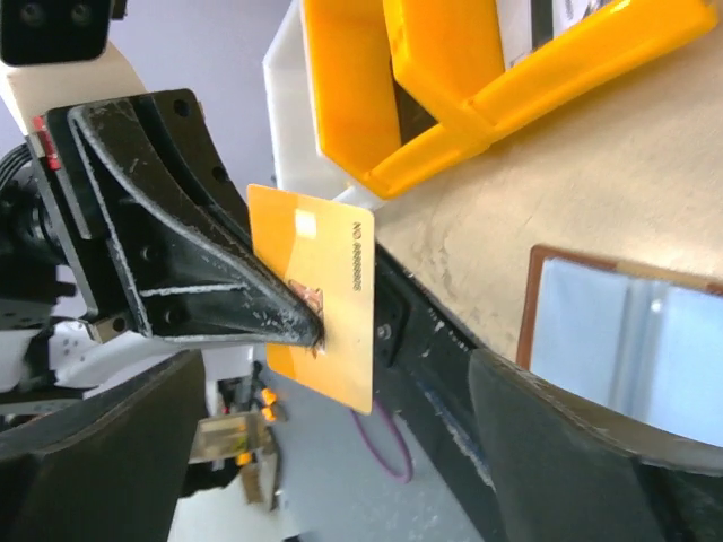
**Camera-to-surface at (645, 216) range in cm? Number only.**
23.3

**What is the true 3D distance from the surface at (531, 225) to the surface at (541, 60) in cm? Number only.**
10.2

**the depth at the surface at (531, 225) in cm? Number only.**
29.7

